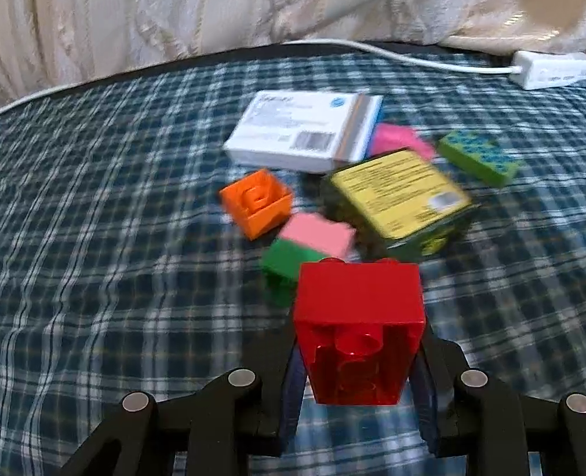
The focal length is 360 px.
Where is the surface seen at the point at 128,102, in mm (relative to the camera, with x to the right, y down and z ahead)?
(-194, -148, 357)

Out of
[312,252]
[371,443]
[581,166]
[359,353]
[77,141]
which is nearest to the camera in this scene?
[359,353]

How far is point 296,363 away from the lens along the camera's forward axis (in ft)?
0.309

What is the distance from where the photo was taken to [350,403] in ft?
0.393

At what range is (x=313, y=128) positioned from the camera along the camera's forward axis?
0.235 m

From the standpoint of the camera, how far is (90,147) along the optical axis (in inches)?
11.93

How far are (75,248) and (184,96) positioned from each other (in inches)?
8.03

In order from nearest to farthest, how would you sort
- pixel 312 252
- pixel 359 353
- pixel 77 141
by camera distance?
pixel 359 353 → pixel 312 252 → pixel 77 141

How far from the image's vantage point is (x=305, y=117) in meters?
0.242

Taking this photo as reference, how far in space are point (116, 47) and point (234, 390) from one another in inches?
19.02

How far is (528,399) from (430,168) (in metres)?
0.164

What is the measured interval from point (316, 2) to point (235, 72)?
133mm

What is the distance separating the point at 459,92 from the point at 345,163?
0.216 meters

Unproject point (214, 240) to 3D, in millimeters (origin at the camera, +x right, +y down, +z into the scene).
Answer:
(-48, 2, 215)

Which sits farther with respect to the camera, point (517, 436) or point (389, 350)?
point (389, 350)

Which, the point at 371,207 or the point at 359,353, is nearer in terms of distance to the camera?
the point at 359,353

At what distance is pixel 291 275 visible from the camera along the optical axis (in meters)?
0.161

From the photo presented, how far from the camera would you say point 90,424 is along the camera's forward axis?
0.143 meters

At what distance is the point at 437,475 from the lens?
0.397 ft

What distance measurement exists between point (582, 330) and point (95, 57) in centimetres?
59.5

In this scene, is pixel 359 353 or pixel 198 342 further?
pixel 198 342

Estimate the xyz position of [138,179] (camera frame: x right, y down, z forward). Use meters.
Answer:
(-0.125, -0.044, 0.264)

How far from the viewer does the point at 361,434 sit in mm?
139
